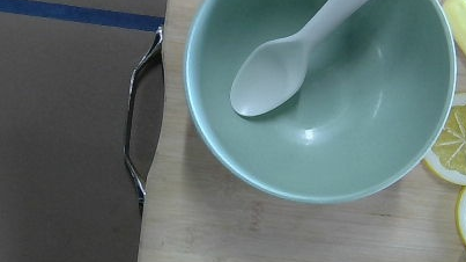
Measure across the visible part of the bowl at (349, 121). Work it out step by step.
Physical size ≈ 13.6 cm
Edge pixels: (205, 1), (434, 140)
Size in pixels = sqrt((434 - 205)^2 + (140 - 1)^2) = 268 px
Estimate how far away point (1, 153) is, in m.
0.35
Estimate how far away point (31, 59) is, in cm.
35.5
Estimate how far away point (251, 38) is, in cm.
31.4
